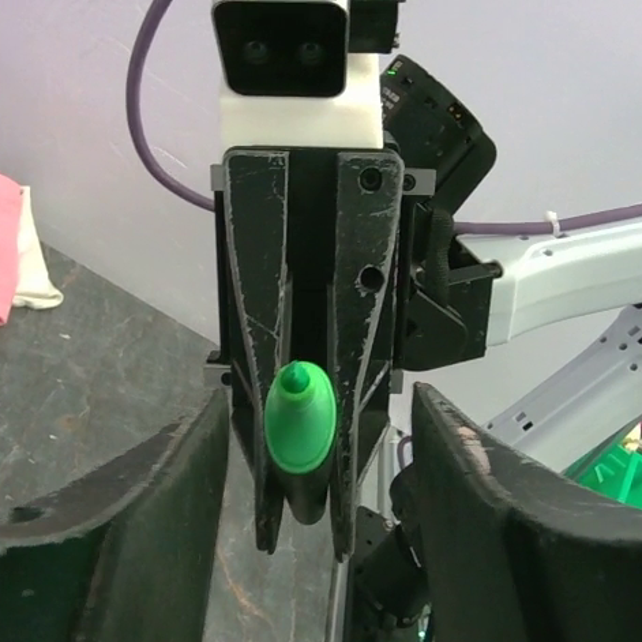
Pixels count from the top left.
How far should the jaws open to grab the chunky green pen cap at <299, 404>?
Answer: About 1.6 centimeters across.
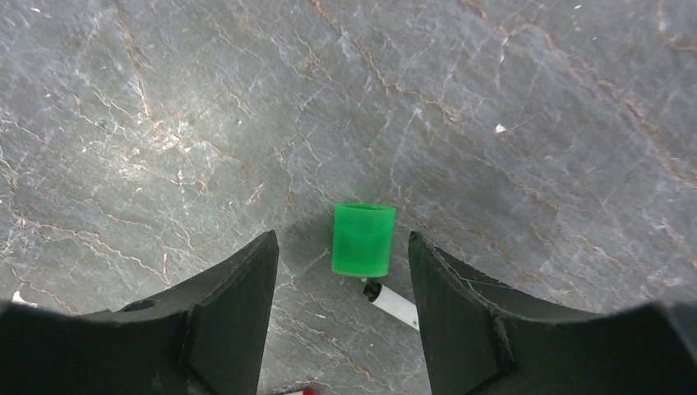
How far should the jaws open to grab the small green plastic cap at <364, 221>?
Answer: About 2.6 centimeters across.
